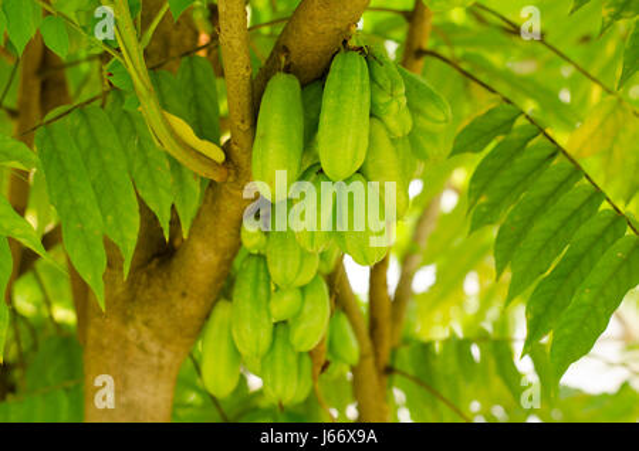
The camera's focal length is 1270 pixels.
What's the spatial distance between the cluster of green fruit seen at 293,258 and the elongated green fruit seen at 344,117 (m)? roughly 0.106 m
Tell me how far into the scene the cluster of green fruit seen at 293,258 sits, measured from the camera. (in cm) 72.6 cm or so.
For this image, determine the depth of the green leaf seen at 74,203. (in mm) 726 mm from the camera.
